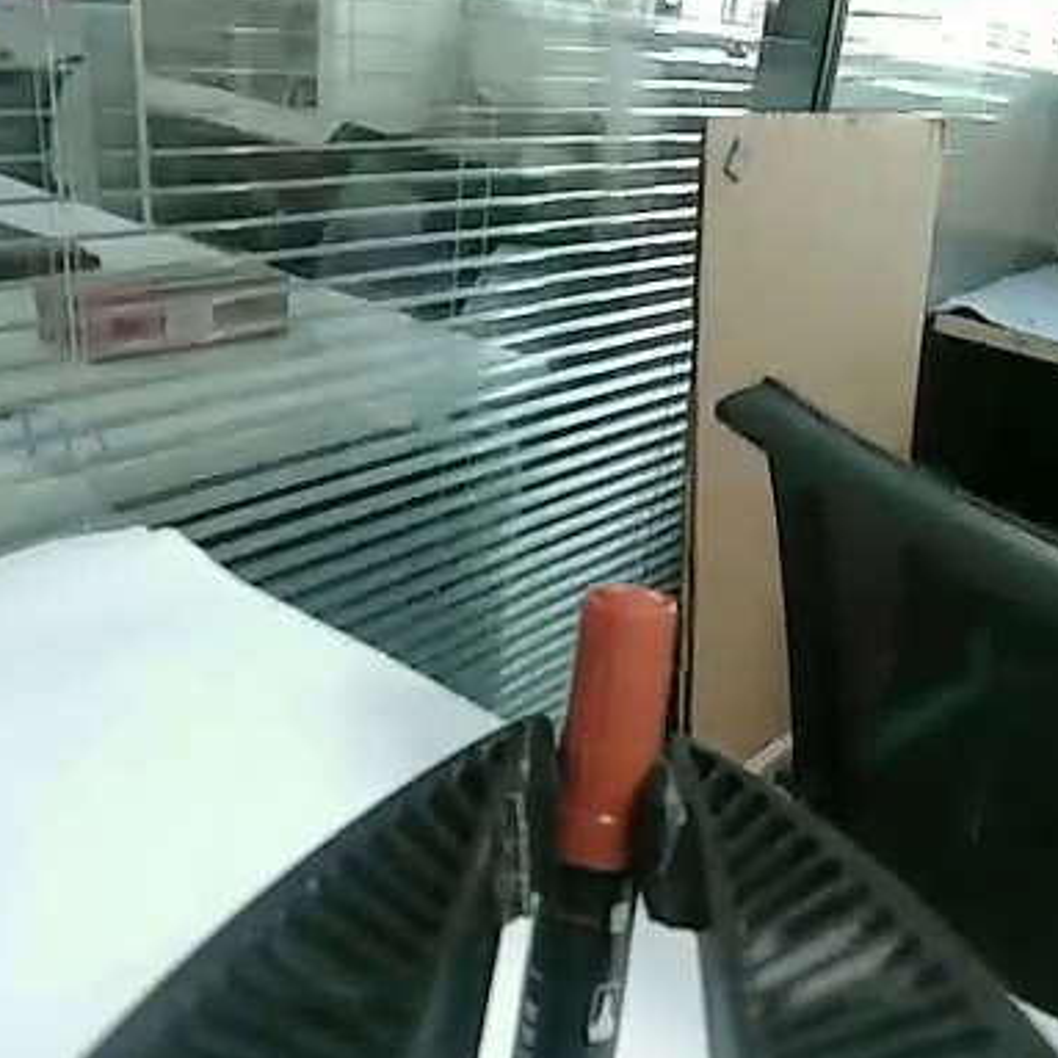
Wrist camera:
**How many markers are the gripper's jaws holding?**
The jaws are holding one marker.

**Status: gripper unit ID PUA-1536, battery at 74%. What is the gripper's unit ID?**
PUA-1536

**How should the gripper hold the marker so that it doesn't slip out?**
Firmly and evenly, around its barrel.

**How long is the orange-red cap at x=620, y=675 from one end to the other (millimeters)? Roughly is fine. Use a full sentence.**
The physical length of the orange-red cap at x=620, y=675 comes to roughly 31 mm.

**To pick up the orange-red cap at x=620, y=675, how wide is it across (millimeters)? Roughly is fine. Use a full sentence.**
Measured across, the orange-red cap at x=620, y=675 comes to 10 mm.

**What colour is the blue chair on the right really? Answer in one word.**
Black

